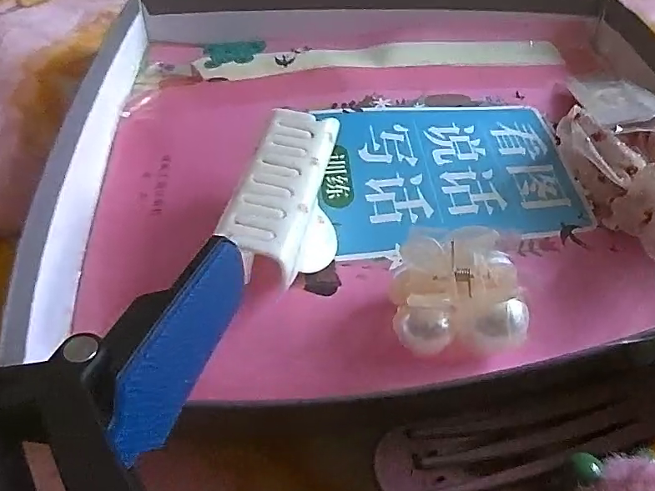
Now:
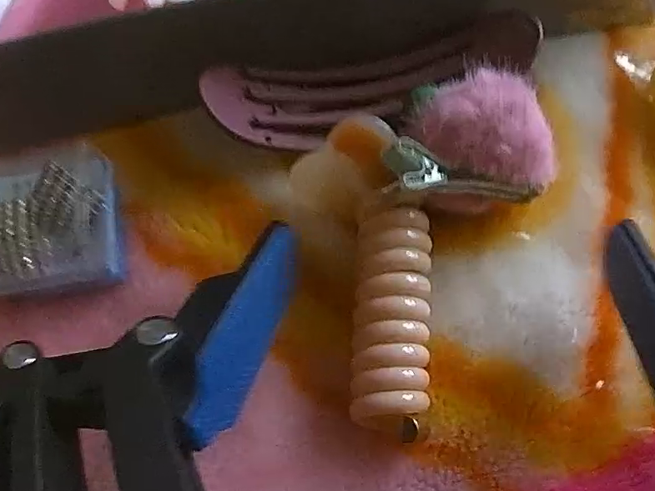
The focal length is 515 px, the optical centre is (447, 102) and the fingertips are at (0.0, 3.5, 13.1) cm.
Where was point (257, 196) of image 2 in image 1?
out of view
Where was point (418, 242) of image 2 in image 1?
out of view
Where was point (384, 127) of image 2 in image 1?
out of view
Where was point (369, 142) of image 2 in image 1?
out of view
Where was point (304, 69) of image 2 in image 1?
[461, 418]
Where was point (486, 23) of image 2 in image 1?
[641, 372]
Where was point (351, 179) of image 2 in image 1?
out of view
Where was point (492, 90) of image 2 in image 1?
[651, 488]
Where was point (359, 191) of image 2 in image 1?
out of view
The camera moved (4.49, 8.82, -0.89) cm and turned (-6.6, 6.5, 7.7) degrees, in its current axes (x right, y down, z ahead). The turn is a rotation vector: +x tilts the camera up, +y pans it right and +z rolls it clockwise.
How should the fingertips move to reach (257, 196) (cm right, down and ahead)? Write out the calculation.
Match in image 1: out of view, so can't triangulate
Depth by eye ~ 12.9 cm
Right of the camera ~ -5.1 cm
Down from the camera ~ 2.5 cm
From the fingertips = (right, down, depth) - fingertips = (-5.1, 2.5, 12.9) - (0.0, 3.5, 13.1) = (-5.1, -1.0, -0.2) cm
Is that point where the fingertips would close? no
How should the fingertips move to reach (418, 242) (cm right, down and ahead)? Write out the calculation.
Match in image 1: out of view, so can't triangulate
Depth by eye ~ 11.5 cm
Right of the camera = (x - centre x) * depth / focal length = (418 - 447) * 11.5 / 515 = -0.6 cm
Down from the camera = (y - centre y) * depth / focal length = (242 - 102) * 11.5 / 515 = 3.1 cm
From the fingertips = (right, down, depth) - fingertips = (-0.6, 3.1, 11.5) - (0.0, 3.5, 13.1) = (-0.6, -0.4, -1.6) cm
Is that point where the fingertips would close? yes
